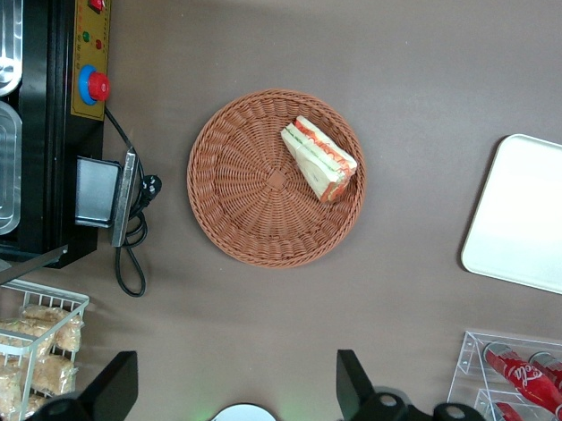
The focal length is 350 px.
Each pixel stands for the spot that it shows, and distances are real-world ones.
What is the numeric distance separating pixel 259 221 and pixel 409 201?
10.82 inches

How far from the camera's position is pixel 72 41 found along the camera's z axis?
466 millimetres

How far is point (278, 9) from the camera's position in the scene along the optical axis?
573 millimetres

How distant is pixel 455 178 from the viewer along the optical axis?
24.51 inches

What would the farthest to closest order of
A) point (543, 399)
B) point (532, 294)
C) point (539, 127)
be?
point (532, 294), point (539, 127), point (543, 399)

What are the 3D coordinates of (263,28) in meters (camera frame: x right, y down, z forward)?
(-0.029, -0.302, 0.577)

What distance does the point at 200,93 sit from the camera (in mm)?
590

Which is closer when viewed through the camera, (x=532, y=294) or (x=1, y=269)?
(x=1, y=269)

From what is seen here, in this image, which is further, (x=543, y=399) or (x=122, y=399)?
(x=543, y=399)

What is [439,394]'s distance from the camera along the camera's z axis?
27.12 inches

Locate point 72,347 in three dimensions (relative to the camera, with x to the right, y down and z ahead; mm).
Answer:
(-365, 239, 604)

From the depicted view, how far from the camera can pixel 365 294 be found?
654 millimetres

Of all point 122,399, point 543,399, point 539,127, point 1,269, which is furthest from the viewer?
point 539,127

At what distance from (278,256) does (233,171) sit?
0.542 feet

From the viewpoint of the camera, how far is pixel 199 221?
1.877 feet

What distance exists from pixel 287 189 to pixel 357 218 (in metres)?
0.13

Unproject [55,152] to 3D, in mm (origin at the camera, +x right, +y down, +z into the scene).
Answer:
(-309, -80, 478)

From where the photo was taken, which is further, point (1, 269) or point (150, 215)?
point (150, 215)

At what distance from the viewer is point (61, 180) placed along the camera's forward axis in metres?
0.49

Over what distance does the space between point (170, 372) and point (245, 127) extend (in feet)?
1.60

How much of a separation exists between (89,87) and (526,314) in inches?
34.01

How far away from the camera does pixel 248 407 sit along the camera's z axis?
26.61 inches

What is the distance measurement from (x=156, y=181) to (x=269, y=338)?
35.9cm
